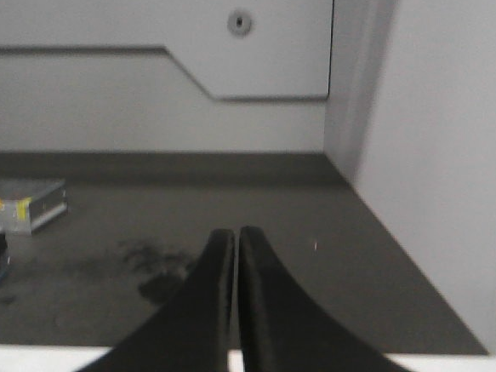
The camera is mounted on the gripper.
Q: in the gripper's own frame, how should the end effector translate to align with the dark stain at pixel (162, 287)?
6.7 centimetres to the left, 19.0 centimetres down.
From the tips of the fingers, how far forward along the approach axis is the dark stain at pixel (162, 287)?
22.6 centimetres.
